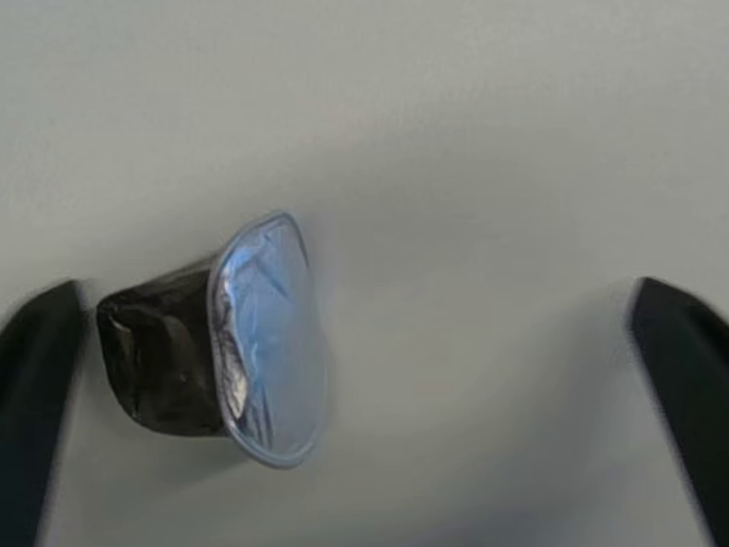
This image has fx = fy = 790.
distance from camera to pixel (518, 364)	5 in
pixel (299, 287) observed depth	5 in
Distance (pixel (518, 364), pixel (221, 524))	2 in
